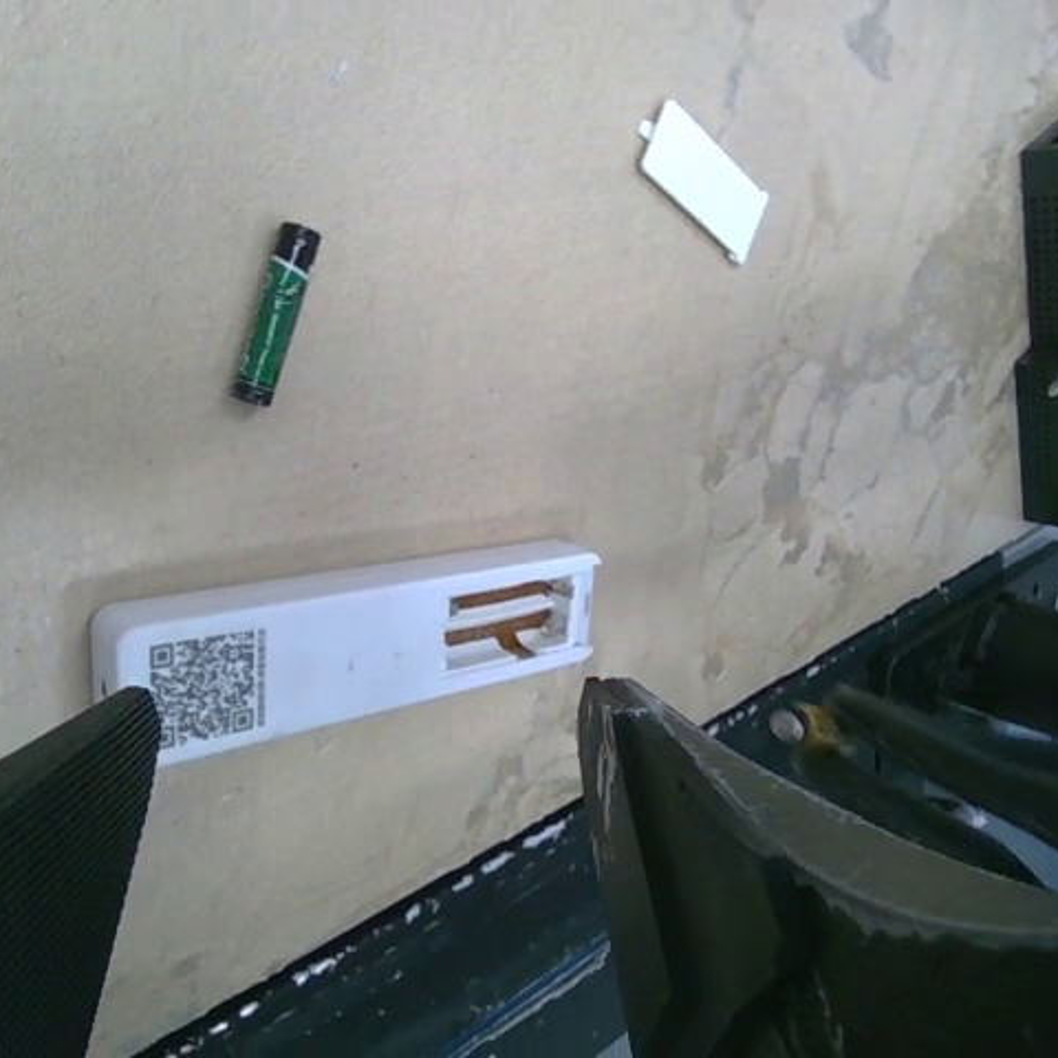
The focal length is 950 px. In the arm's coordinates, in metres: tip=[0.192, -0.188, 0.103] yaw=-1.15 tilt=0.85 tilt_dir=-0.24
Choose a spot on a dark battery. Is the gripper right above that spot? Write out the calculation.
Dark battery: at (289, 270)
Where the gripper would land: (157, 567)
Offset right in the picture ≈ 0.030 m
Offset up in the picture ≈ 0.070 m
Picture right, in the arm's axes = (cos(yaw), sin(yaw)) = (cos(-1.15), sin(-1.15)) = (0.408, -0.913)
Picture up, in the arm's axes = (-sin(yaw), cos(yaw)) = (0.913, 0.408)
Move = offset right * picture right + offset up * picture up = 0.030 * (0.408, -0.913) + 0.070 * (0.913, 0.408) = (0.076, 0.001) m
Target = tip + move = (0.192, -0.188) + (0.076, 0.001) = (0.268, -0.187) m
Length of the move = sqrt(0.076^2 + 0.001^2) = 0.076 m
Lined up (within 0.02 m)? 0.076 >= 0.02, so no
